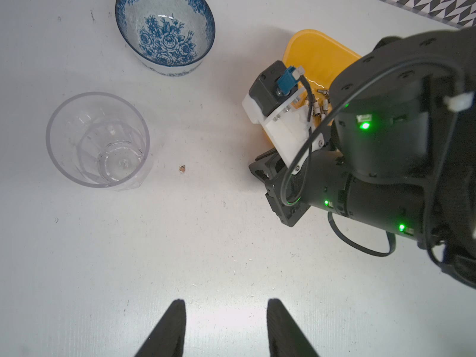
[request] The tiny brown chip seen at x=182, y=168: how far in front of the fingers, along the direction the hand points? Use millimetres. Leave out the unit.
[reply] 201
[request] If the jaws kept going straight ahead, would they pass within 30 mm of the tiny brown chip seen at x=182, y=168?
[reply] No
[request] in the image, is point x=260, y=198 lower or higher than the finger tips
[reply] Higher
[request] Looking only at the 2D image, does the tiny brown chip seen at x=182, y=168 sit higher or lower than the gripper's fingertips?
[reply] Higher
